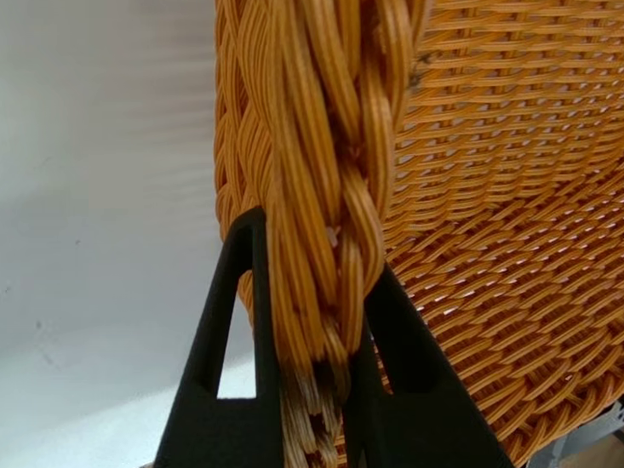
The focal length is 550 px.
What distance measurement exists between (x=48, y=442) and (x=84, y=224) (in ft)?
0.333

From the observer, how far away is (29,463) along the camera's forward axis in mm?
218

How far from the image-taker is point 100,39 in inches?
6.47

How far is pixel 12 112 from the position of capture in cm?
15.9

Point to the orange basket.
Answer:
[558, 192]

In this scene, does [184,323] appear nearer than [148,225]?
No

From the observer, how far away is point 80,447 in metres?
0.228

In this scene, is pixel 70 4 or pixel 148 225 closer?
pixel 70 4

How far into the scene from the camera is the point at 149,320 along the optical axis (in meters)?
0.219

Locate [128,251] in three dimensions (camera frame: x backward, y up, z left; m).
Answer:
(-0.200, -0.006, 0.069)

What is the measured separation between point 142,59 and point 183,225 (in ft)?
0.207

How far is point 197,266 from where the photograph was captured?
0.722 feet

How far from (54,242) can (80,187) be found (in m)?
0.022

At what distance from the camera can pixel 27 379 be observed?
20.0 centimetres

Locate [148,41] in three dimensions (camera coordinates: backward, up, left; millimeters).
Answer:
(-172, 62, 52)

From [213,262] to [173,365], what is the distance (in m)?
0.052

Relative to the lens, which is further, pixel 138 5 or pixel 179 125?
pixel 179 125

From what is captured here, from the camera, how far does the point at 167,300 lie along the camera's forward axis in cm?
21.9
